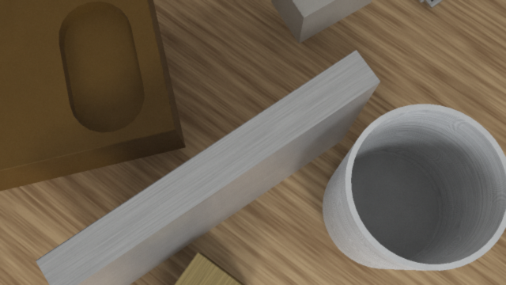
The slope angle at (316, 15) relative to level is 90 degrees.
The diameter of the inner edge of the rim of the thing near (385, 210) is 82 mm.
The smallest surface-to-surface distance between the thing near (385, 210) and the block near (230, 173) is 13 mm.
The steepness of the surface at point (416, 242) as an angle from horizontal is 0 degrees.
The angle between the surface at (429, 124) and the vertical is 1 degree.
